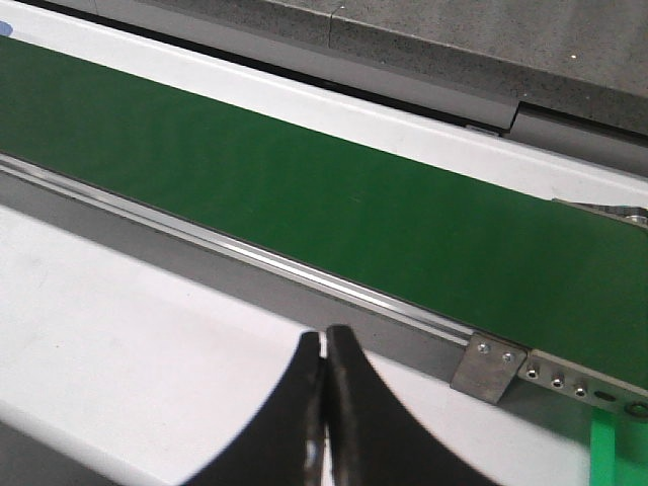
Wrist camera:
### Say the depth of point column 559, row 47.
Somewhere near 47.5 cm.

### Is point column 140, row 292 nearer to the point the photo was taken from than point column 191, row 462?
No.

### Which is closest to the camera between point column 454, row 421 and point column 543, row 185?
Should be point column 454, row 421.

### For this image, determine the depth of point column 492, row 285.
32.3 cm.

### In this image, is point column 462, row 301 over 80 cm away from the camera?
No.

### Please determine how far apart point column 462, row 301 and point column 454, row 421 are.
~8.7 cm

